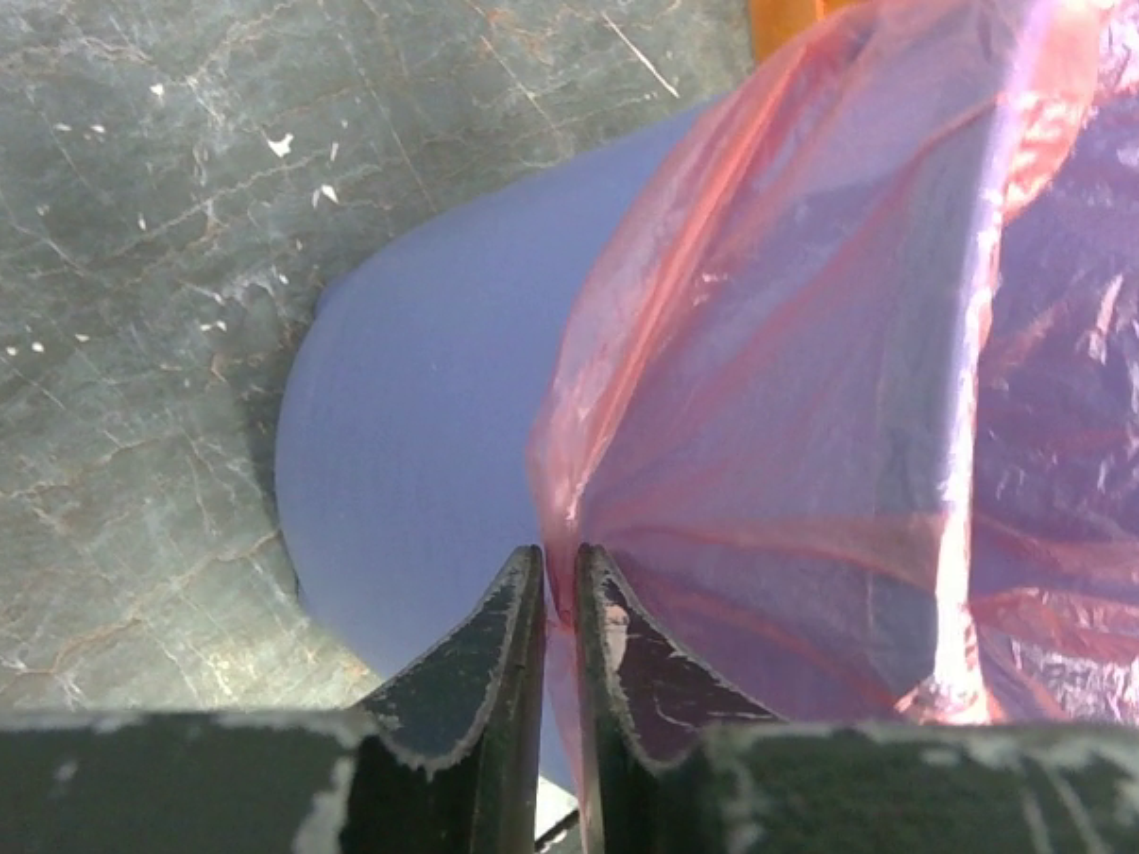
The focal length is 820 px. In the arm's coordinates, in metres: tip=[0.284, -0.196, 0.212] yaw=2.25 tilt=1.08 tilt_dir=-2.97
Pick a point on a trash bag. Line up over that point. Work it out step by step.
Trash bag: pixel (903, 452)
Going straight down, the gripper lands at: (557, 558)
Gap right in the image ~ 0.004 m
Gap up in the image ~ 0.020 m
Image right, in the arm's axes = (cos(yaw), sin(yaw)) = (cos(2.25), sin(2.25)) = (-0.628, 0.778)
Image up, in the arm's axes = (-sin(yaw), cos(yaw)) = (-0.778, -0.628)
Move = gap right * image right + gap up * image up = 0.004 * (-0.628, 0.778) + 0.020 * (-0.778, -0.628) = (-0.018, -0.009) m
Target = tip + move = (0.284, -0.196) + (-0.018, -0.009) = (0.266, -0.205) m
Distance to move = sqrt((-0.018)**2 + (-0.009)**2) = 0.02012 m
Lined up before the move (within 0.02 m)? 0.02012 >= 0.02, so no
